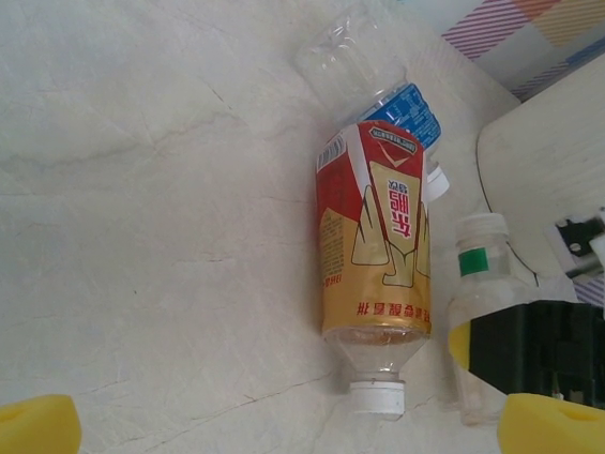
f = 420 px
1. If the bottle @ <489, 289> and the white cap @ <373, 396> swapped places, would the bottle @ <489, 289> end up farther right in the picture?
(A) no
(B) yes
(A)
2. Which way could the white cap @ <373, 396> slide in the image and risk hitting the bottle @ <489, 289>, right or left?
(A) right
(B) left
(A)
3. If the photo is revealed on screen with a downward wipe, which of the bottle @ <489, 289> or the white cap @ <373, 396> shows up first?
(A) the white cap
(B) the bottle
(B)
